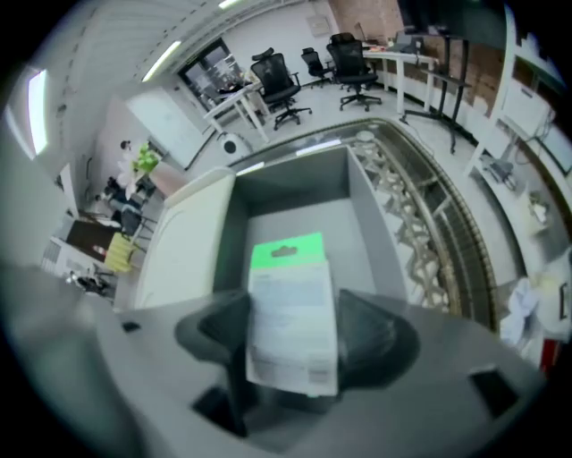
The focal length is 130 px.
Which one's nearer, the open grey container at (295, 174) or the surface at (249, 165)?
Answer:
Closer: the open grey container at (295, 174)
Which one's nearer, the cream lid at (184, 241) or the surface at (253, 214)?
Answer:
Closer: the cream lid at (184, 241)
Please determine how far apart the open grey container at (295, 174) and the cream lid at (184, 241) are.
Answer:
About 131 mm apart.
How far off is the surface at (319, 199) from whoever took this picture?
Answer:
Depth: 151 mm.
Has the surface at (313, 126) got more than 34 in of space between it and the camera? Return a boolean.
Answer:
True
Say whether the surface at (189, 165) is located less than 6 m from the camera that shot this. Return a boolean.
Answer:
True
